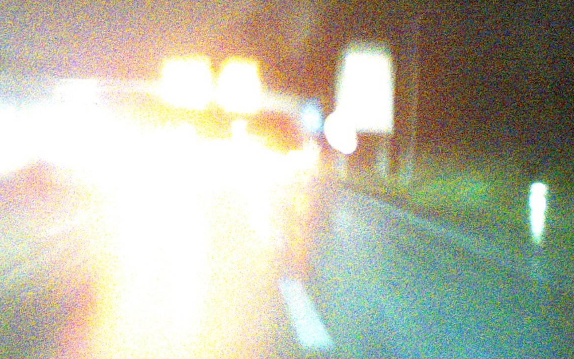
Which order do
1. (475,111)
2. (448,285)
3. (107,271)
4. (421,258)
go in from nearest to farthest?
(448,285)
(107,271)
(421,258)
(475,111)

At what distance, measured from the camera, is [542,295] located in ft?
28.1

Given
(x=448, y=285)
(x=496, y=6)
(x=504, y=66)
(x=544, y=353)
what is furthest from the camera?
(x=496, y=6)

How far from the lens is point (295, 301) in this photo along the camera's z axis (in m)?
8.12

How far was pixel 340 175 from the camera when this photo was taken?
3755 cm

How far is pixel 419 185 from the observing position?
2858 cm

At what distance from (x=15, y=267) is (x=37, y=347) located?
13.3 ft

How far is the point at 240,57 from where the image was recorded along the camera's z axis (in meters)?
79.5

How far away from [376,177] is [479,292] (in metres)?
28.7

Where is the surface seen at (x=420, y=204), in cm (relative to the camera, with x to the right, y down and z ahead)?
(350, 61, 2115)

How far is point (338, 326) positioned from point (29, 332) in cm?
259

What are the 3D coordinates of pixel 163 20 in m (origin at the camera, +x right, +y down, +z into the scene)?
(-11.81, -14.47, 76.17)

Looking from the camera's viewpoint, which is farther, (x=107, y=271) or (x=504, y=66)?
(x=504, y=66)

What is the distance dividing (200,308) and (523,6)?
19131 millimetres

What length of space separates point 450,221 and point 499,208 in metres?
4.17

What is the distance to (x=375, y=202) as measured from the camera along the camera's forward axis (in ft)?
123

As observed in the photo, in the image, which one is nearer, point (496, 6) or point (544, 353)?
point (544, 353)

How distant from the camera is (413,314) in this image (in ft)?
24.6

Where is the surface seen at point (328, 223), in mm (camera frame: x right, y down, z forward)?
(1932, 1933, 37527)

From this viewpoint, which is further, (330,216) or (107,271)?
(330,216)

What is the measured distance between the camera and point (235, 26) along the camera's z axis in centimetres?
7891

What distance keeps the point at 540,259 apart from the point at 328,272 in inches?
138

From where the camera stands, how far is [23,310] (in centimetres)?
751
